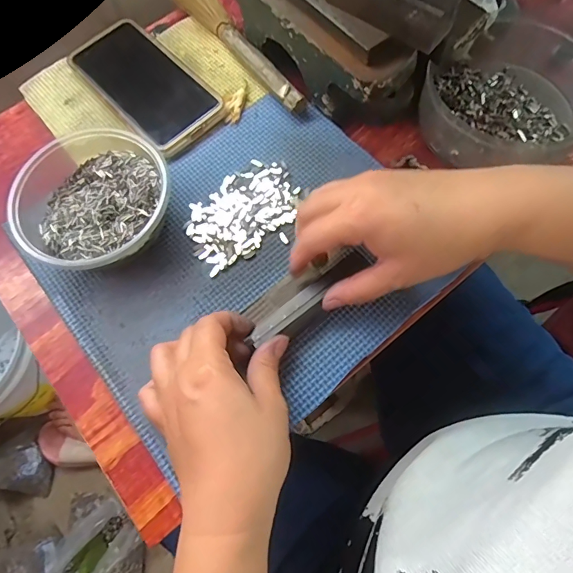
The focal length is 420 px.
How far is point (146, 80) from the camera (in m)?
0.38
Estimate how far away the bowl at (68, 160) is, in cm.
31.9
